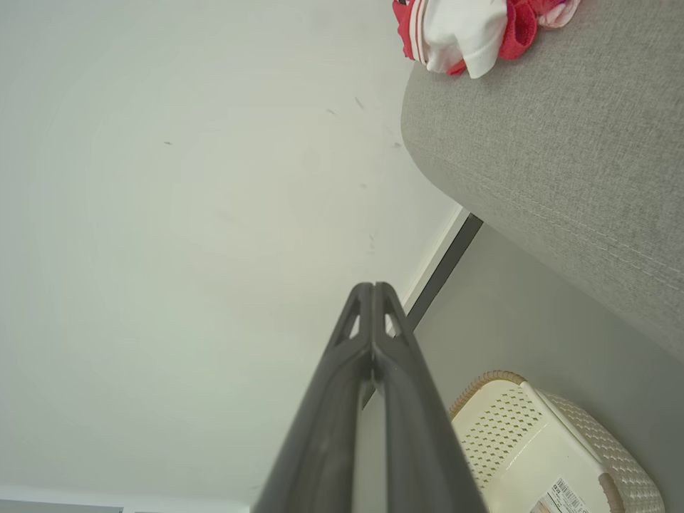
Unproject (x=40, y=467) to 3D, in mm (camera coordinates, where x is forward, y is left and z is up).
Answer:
(865, 754, -524)

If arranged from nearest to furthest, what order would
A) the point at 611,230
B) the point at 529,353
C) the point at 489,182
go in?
1. the point at 611,230
2. the point at 489,182
3. the point at 529,353

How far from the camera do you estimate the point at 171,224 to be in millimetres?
634

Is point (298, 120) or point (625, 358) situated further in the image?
point (298, 120)

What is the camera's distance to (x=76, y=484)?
908 mm

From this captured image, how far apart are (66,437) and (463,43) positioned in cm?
110.3

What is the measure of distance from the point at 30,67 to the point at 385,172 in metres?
0.52

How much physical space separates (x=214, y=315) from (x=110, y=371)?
10.33 inches

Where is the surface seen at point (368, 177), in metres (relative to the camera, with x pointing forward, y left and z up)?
(0.633, -0.048, 0.143)

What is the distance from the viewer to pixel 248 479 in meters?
0.99

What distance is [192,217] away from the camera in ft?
2.07

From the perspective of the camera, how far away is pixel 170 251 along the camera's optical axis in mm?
656

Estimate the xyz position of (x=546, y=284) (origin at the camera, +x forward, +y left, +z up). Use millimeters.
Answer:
(524, -335, -45)

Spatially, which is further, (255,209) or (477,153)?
(255,209)

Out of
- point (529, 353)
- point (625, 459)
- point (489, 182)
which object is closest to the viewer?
point (489, 182)

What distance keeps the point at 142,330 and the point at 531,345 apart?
73.4cm

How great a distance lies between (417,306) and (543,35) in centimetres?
62.4

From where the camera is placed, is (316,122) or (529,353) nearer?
(529,353)

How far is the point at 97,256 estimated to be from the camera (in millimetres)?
642

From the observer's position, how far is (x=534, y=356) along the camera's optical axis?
19.84 inches

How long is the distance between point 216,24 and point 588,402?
0.73 m

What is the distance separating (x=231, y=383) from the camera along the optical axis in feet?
2.67

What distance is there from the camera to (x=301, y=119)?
1.904 ft
